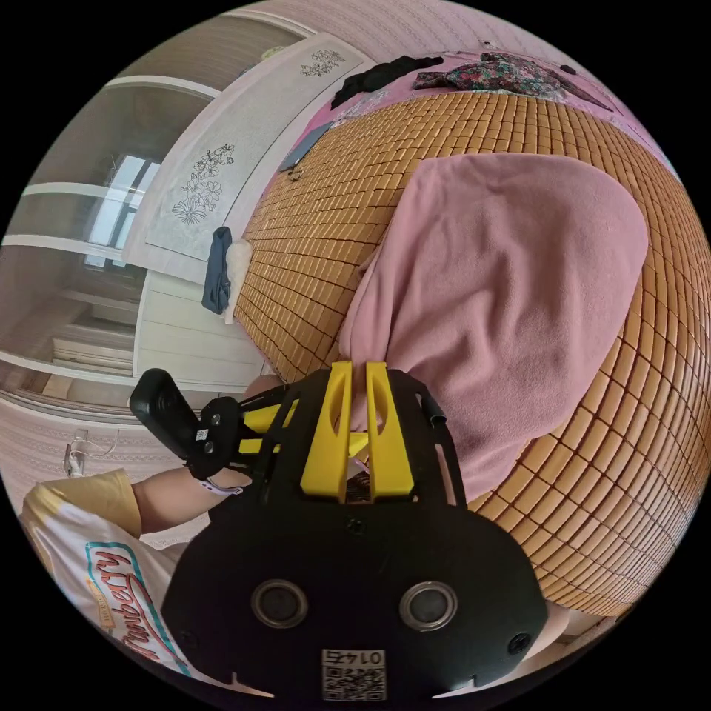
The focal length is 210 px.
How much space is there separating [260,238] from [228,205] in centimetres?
39.2

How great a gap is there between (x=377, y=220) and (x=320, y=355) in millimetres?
243

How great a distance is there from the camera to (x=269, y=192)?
0.706 meters

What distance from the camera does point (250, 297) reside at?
583 millimetres

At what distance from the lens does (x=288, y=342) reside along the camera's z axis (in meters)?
0.402

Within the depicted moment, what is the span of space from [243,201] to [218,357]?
96.2cm

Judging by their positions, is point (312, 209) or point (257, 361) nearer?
point (312, 209)

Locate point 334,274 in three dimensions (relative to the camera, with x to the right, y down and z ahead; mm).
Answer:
(-34, -153, 344)

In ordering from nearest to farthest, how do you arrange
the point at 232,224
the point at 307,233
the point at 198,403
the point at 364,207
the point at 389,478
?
the point at 389,478 < the point at 364,207 < the point at 307,233 < the point at 232,224 < the point at 198,403

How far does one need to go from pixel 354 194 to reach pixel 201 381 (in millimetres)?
1440

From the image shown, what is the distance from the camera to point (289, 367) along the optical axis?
1.277ft

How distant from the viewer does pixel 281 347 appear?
0.418 m

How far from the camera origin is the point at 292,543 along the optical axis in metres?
0.039

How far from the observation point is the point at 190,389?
3.877ft

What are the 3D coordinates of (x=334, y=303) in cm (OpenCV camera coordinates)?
(-3.2, -9.7, 33.3)

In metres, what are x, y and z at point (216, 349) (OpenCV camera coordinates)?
(-0.903, -0.084, 1.206)

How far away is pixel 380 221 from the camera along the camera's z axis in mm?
292

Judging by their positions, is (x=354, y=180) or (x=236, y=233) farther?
(x=236, y=233)

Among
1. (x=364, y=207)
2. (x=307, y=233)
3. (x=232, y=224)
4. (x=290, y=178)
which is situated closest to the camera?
(x=364, y=207)

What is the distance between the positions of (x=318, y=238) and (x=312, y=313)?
0.566ft

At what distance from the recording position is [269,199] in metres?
0.684

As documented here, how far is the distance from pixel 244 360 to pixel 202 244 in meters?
0.844
